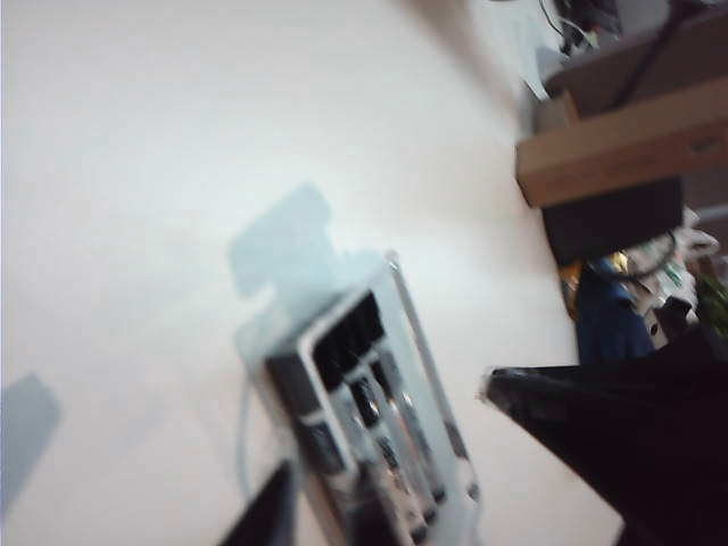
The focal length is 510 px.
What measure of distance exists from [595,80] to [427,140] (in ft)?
1.503

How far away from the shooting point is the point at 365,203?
0.320 metres

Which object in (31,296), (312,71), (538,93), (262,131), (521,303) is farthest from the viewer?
(538,93)

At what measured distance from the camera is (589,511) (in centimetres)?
65.5

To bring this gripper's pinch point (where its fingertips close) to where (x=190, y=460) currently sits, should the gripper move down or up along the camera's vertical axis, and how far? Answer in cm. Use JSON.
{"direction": "down", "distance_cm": 2.9}

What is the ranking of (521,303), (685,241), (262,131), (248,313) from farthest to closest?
(685,241) → (521,303) → (262,131) → (248,313)

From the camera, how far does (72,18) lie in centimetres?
17.7

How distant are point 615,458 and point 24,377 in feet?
0.620

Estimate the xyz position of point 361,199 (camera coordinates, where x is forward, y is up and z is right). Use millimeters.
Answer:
(317, 46, -8)

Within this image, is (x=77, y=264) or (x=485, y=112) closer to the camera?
(x=77, y=264)

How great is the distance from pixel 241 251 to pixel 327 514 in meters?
0.128

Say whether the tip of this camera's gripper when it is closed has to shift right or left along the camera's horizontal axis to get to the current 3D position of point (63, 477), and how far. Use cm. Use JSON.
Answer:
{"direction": "left", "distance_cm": 8.1}

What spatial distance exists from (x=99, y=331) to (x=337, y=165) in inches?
6.72

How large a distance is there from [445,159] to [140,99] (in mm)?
291

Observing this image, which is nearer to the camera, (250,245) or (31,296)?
(31,296)

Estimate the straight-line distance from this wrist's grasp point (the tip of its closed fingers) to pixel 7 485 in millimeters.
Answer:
101

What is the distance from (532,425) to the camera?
184mm

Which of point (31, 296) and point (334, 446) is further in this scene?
point (334, 446)

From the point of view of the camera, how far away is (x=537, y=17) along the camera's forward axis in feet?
3.072

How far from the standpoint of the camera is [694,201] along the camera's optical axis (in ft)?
4.767

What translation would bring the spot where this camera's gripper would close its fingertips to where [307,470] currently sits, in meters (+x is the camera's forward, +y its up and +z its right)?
(0.142, -0.052, -0.021)

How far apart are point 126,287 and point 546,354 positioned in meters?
0.525

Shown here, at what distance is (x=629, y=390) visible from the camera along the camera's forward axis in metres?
0.183

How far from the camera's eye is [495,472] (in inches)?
16.59

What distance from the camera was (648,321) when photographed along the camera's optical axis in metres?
0.258

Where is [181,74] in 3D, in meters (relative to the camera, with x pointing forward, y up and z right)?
(0.214, 0.083, -0.079)

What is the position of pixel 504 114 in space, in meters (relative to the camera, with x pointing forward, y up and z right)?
(0.634, 0.196, 0.160)
